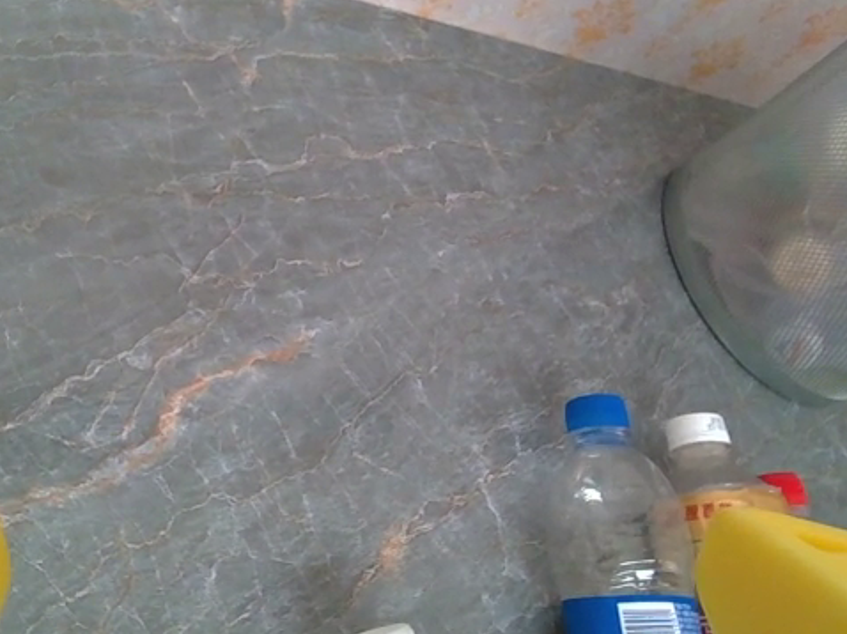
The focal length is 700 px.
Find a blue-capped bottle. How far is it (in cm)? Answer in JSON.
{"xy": [621, 537], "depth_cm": 30.8}
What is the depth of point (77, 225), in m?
0.302
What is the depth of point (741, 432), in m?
0.453
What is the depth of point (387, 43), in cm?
45.9
